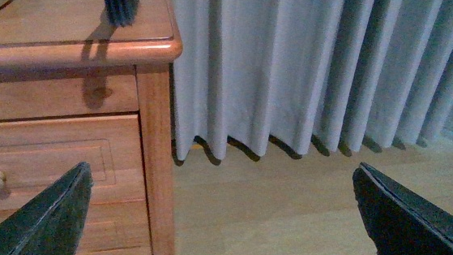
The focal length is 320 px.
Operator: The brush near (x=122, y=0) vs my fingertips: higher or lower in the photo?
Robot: higher
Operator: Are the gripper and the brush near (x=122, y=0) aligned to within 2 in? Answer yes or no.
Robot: no
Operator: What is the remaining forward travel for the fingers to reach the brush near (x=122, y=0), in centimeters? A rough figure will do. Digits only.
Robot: 35
